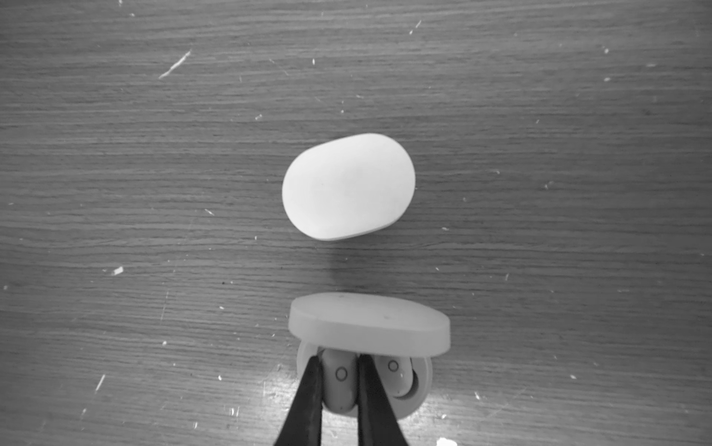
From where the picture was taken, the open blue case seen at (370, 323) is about 7.7 centimetres away.
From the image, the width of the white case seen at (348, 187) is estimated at 4.1 centimetres.
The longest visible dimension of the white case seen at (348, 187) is 5.9 centimetres.
